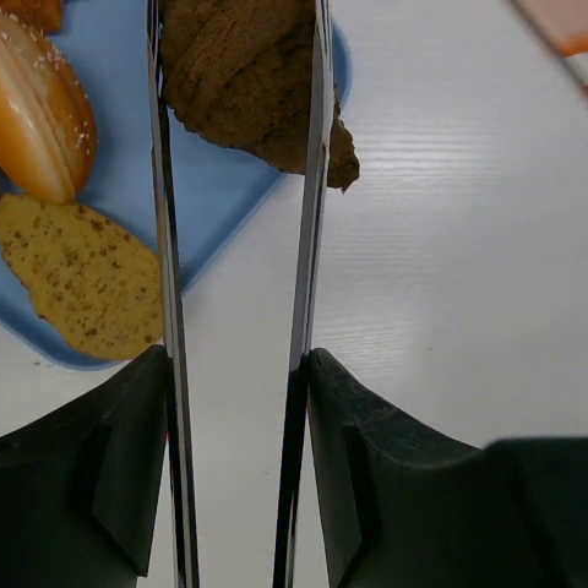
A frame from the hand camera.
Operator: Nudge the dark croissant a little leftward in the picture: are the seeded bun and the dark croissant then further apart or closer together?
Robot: closer together
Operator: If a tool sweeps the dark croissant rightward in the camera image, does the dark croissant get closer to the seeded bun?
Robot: no
